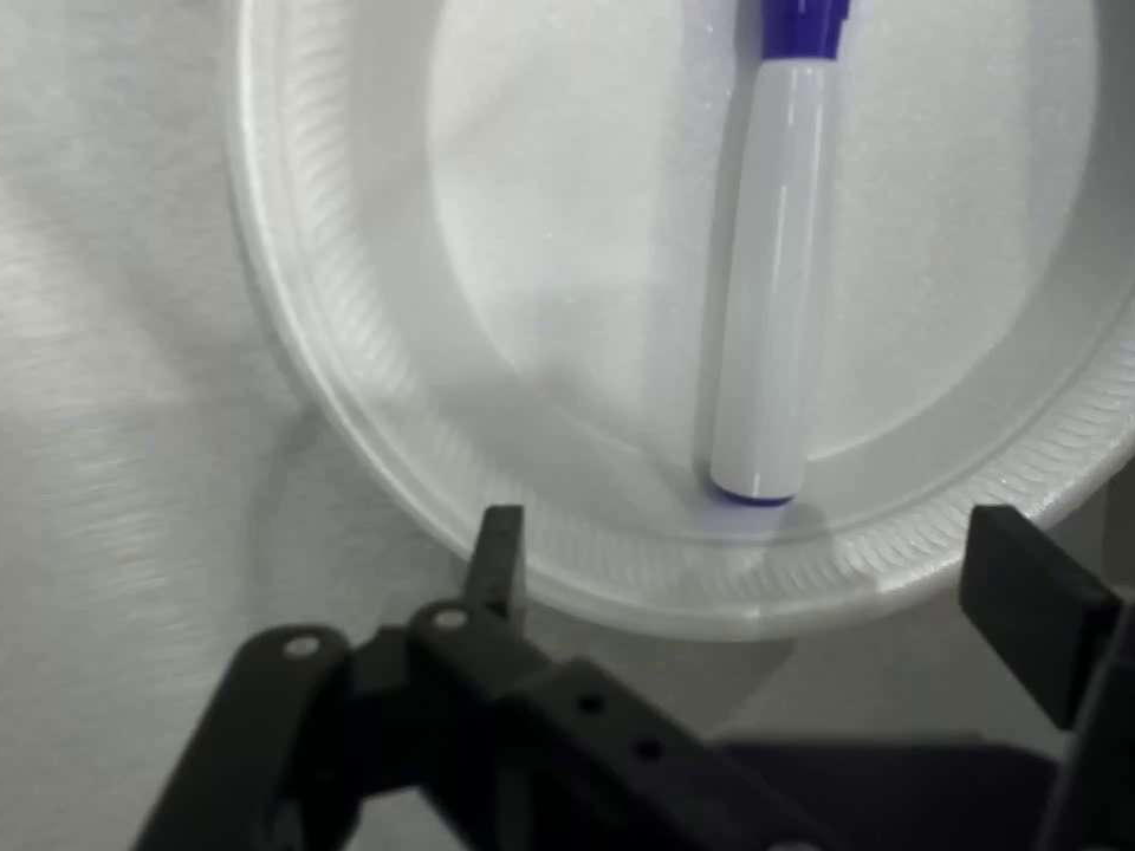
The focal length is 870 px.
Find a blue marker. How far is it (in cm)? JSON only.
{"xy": [774, 283], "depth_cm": 20.4}
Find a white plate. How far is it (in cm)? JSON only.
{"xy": [630, 596], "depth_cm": 21.4}
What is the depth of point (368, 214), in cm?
18.1
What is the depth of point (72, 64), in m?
0.162
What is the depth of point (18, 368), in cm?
18.0
